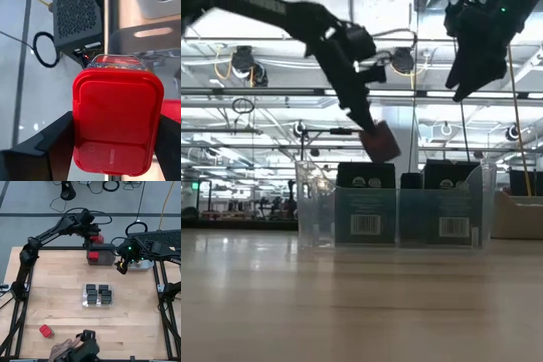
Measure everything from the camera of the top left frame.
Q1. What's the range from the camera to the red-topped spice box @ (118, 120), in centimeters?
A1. 8.7 centimeters.

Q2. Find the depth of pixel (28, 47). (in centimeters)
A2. 162.8 centimeters.

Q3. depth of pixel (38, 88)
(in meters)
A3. 1.480 meters.

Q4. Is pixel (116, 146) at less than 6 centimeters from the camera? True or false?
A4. False.

